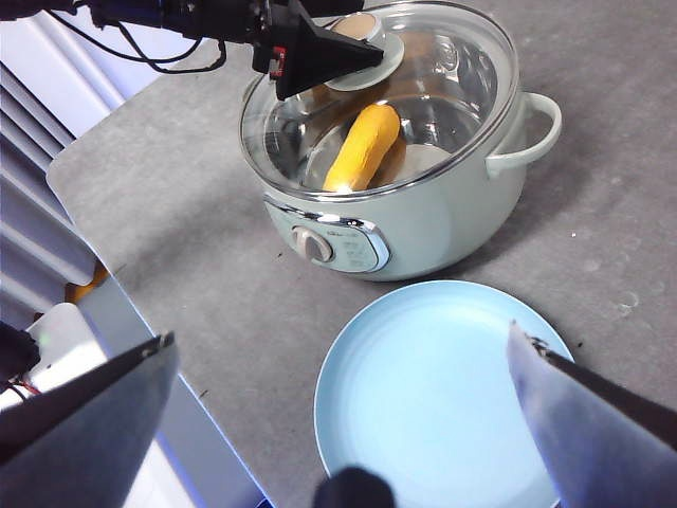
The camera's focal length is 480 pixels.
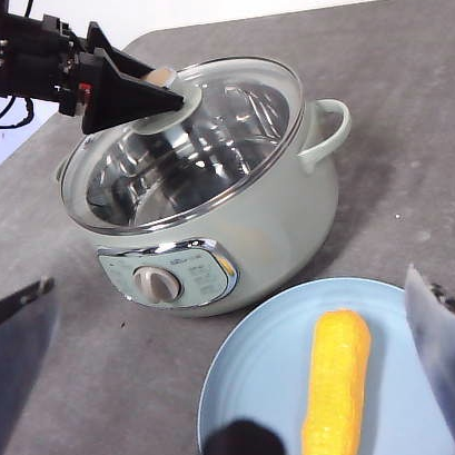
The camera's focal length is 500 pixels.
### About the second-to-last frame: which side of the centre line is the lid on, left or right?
right

